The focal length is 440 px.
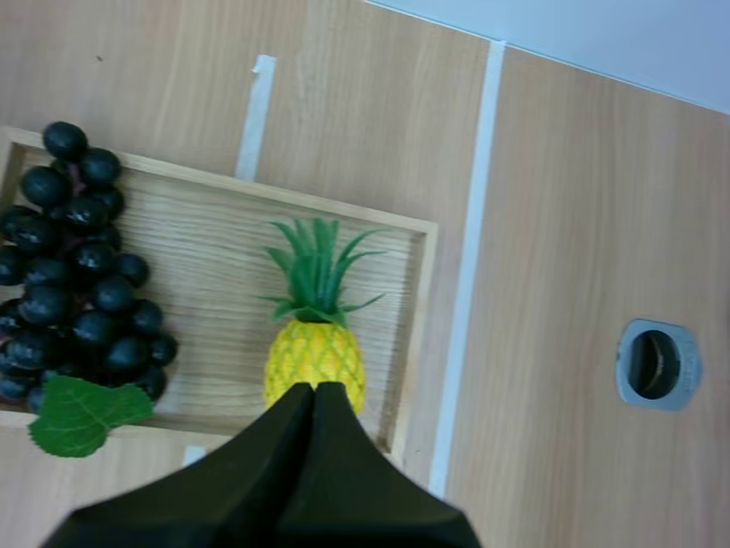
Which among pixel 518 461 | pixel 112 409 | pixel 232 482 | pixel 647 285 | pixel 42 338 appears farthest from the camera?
pixel 647 285

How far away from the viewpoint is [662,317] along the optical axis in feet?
1.171

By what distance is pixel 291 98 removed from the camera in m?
0.300

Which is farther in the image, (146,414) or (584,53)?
(584,53)

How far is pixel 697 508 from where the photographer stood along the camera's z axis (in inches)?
14.01

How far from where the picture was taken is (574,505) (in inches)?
13.13

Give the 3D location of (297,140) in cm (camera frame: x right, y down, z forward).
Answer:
(-4.8, -9.3, 30.0)

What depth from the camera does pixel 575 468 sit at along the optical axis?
335mm

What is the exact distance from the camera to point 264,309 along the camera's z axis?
283 mm

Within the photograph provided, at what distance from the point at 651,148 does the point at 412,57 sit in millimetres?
213

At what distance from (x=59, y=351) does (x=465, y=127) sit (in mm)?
290

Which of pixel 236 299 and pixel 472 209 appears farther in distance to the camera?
pixel 472 209

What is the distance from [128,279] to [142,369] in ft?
0.167

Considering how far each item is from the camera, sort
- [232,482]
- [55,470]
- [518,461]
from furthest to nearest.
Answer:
[518,461] > [55,470] > [232,482]

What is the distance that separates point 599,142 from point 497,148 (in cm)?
9.0

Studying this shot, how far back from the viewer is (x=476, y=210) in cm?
32.6

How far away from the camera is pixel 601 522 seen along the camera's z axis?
33.8cm

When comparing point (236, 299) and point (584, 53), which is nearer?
point (236, 299)

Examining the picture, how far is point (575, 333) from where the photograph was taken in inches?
13.37

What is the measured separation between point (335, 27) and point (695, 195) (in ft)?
1.057

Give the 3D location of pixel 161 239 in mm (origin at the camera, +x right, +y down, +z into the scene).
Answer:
(-127, -24, 271)

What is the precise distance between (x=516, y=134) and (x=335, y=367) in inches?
8.94

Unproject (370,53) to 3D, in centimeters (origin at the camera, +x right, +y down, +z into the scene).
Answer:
(0.2, -16.0, 31.3)
